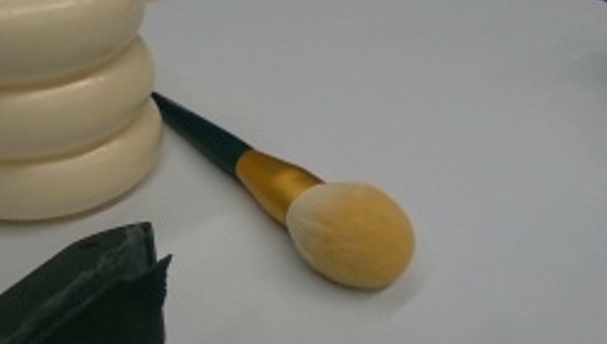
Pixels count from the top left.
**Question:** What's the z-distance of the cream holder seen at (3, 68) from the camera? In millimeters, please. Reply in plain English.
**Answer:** In this image, the depth of the cream holder seen at (3, 68) is roughly 205 millimeters.

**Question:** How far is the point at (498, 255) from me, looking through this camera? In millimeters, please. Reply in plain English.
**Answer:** The point at (498, 255) lies at roughly 245 millimeters from the camera.

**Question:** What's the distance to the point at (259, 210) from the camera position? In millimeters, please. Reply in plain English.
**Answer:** Seen from the camera, the point at (259, 210) lies at a depth of 267 millimeters.

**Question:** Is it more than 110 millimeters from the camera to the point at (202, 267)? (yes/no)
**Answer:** yes

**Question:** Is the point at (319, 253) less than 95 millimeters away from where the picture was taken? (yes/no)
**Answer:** no

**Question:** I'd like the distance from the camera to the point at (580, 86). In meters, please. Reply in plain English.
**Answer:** From the viewpoint of this photo, the point at (580, 86) is 0.394 meters away.

